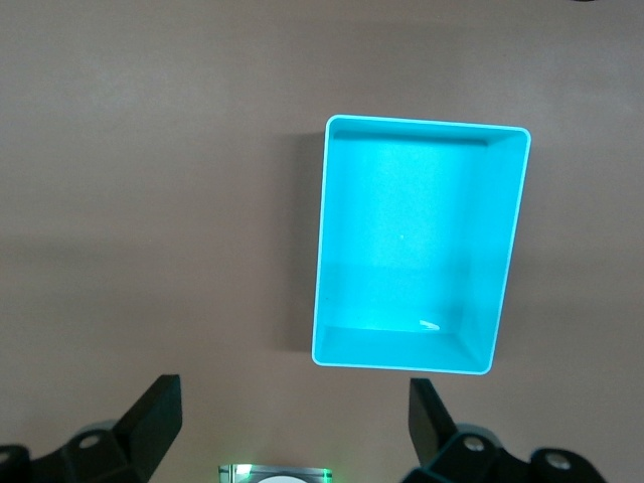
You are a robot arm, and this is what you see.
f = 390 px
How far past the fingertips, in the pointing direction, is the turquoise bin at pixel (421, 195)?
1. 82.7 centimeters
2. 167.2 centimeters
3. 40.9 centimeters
3
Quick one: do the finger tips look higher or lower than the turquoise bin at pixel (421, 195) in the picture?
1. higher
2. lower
2
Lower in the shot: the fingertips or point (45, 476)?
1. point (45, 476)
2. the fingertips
1
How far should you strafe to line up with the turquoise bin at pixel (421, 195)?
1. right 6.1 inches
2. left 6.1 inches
1
